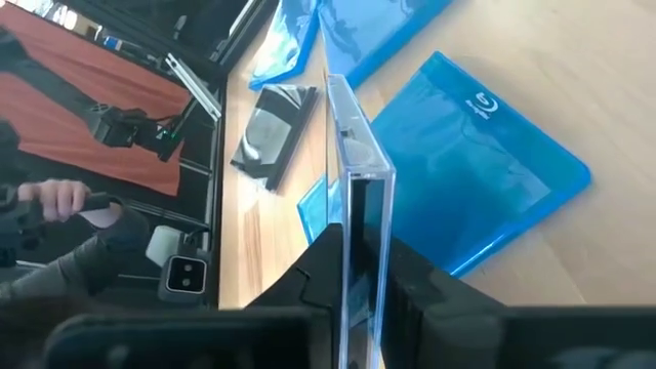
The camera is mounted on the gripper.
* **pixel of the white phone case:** no white phone case visible
* **closest between the blue case near x=482, y=185 and point x=575, y=278:** point x=575, y=278
* **foreground pick, point x=183, y=294 vs point x=371, y=165:** point x=371, y=165
